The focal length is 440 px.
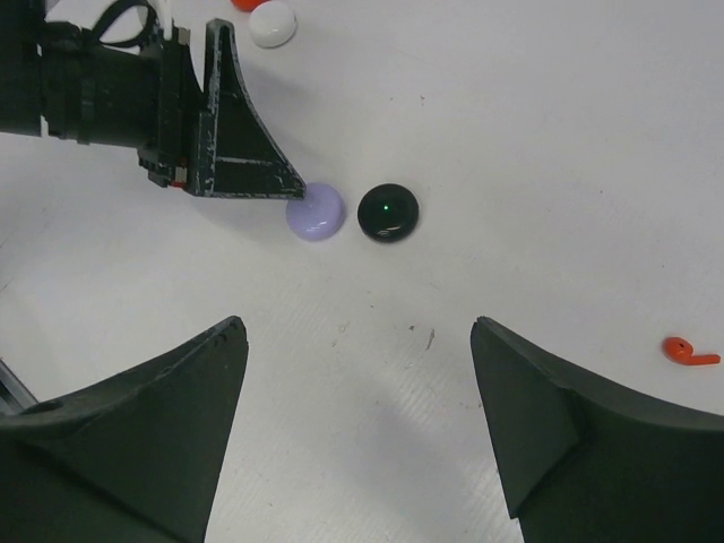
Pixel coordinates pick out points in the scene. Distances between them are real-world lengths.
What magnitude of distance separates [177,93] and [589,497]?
0.892 ft

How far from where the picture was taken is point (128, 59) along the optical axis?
0.247 m

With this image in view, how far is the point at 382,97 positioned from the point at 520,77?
12.1cm

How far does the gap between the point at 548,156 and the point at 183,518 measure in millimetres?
351

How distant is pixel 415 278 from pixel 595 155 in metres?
0.173

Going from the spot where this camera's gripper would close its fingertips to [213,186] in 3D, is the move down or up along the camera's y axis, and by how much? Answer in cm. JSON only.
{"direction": "up", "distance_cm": 7.2}

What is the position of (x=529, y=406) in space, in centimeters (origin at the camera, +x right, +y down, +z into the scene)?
(3.8, 3.0, 10.1)

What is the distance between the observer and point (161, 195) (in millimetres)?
416

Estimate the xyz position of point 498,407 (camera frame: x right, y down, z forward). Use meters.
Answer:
(0.038, 0.038, 0.124)

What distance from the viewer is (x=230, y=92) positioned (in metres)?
0.263

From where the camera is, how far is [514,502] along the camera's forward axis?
112 millimetres

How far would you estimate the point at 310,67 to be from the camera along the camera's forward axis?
428 millimetres

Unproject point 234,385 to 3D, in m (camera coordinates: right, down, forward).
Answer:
(-0.040, 0.034, 0.137)

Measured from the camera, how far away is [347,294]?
349 mm

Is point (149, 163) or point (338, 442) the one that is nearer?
point (149, 163)

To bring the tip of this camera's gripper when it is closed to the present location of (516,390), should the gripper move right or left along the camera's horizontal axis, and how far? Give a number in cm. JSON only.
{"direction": "right", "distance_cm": 4.0}

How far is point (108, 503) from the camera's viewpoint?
0.228ft

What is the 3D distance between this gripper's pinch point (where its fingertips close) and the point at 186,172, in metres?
0.186

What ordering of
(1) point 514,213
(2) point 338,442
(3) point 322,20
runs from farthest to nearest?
1. (3) point 322,20
2. (1) point 514,213
3. (2) point 338,442

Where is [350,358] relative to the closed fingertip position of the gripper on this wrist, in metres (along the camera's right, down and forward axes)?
(-0.009, 0.045, 0.184)

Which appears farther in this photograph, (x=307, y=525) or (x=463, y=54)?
(x=463, y=54)

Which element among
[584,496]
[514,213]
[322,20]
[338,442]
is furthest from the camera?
[322,20]

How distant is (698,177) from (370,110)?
26.6 centimetres

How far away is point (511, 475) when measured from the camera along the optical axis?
11.3 cm

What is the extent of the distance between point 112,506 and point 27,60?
0.244m

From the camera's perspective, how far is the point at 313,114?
1.346 ft

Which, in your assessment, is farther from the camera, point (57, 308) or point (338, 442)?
point (57, 308)
